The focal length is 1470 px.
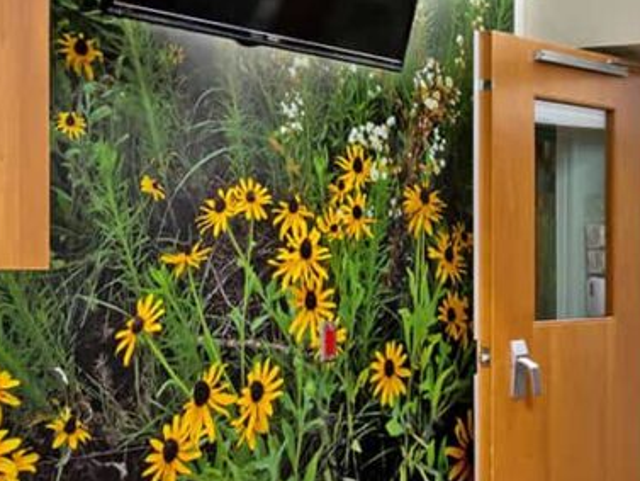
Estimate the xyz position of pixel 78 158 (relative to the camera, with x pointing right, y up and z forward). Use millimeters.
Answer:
(-484, 164, 3195)

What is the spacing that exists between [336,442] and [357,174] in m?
0.71

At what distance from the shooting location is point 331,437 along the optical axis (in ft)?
12.7

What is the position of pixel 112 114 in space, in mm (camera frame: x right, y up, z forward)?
(-426, 262, 3278)

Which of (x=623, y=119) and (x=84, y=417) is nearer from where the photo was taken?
(x=84, y=417)

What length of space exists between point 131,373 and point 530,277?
4.12ft

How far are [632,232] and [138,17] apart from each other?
1.99 meters

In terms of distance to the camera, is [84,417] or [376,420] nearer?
[84,417]

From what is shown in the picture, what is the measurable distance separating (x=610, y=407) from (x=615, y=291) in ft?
1.18

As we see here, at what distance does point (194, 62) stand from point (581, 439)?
1622mm

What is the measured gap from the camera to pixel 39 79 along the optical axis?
280 cm

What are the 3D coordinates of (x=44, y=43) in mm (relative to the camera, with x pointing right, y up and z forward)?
(-481, 350, 2817)

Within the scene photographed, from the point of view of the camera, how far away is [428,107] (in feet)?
13.9

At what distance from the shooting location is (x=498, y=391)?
395 cm

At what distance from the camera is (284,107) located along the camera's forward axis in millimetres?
3734

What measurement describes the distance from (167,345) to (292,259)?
18.8 inches

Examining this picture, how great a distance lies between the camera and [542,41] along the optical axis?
422 centimetres

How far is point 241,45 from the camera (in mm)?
3545

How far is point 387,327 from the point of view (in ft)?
13.3

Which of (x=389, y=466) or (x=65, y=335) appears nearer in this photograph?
(x=65, y=335)

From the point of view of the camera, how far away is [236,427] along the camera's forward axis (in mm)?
3581
